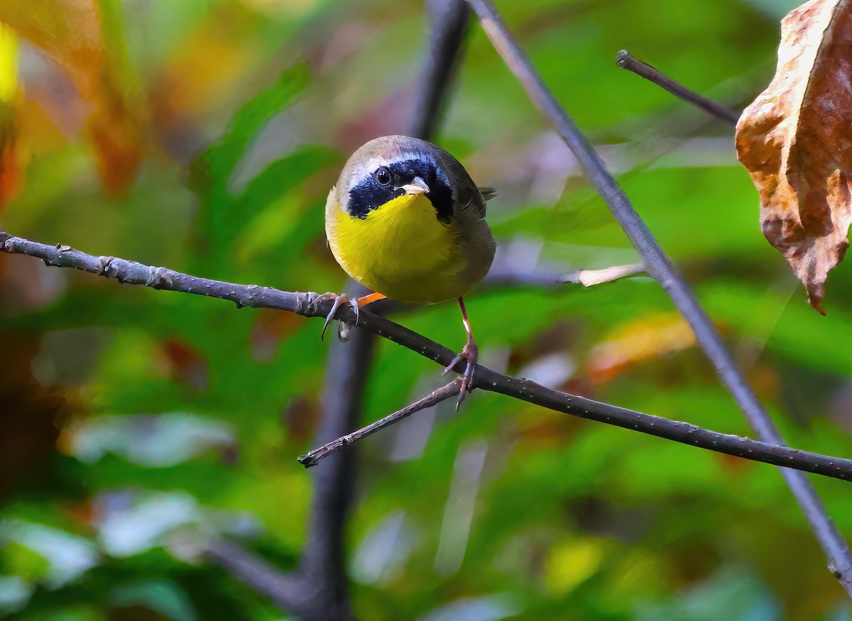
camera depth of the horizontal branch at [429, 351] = 31.0 cm
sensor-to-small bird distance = 40.4 cm
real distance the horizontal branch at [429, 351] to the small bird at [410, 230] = 10.1 cm
